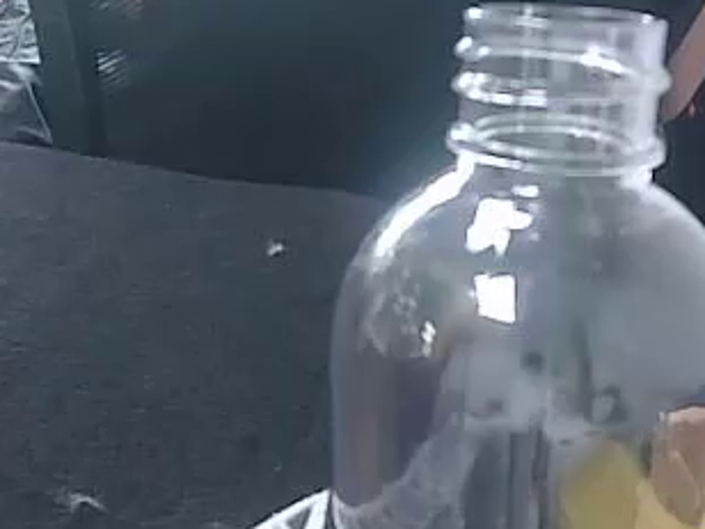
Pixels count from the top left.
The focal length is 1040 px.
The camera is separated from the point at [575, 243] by 9.5 centimeters.
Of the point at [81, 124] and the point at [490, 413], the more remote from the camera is the point at [81, 124].
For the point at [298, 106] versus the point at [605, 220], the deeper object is the point at [298, 106].
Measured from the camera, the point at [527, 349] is 9.2 centimeters away.
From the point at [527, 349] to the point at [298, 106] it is 58.8 centimeters.
